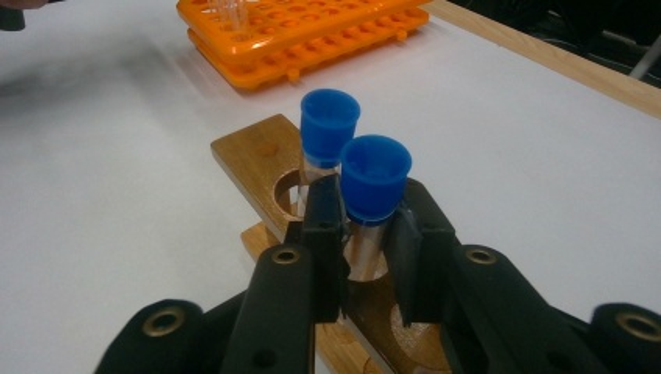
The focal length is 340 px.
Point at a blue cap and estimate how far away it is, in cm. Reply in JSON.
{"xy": [329, 106], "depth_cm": 7.7}
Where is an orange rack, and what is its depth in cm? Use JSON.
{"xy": [304, 33], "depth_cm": 29.0}
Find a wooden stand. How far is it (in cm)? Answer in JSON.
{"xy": [251, 145], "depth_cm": 13.9}
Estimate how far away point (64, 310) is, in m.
0.179
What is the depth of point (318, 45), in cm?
32.2
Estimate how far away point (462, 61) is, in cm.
34.8
